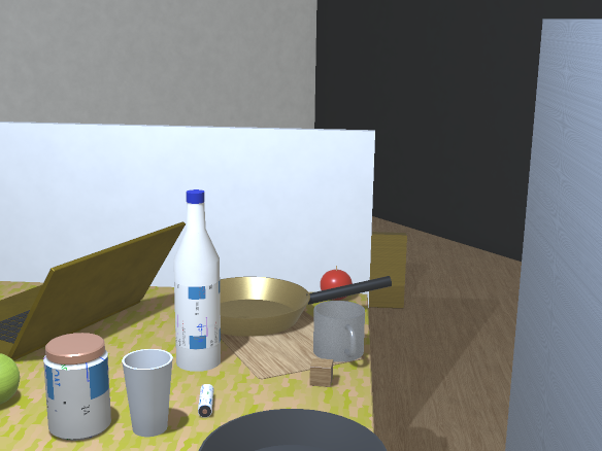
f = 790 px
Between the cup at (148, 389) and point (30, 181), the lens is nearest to the cup at (148, 389).
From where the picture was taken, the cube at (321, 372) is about 1.3 m away.
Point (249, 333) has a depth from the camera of 1.5 m.
